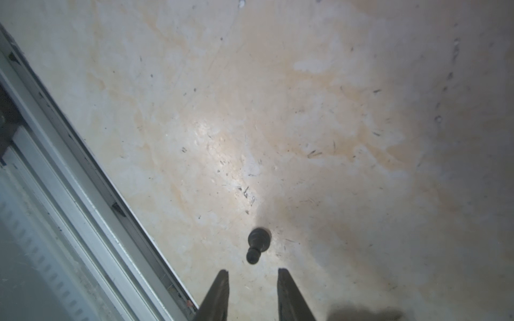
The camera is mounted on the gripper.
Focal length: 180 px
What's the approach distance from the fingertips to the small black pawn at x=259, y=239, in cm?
2.4
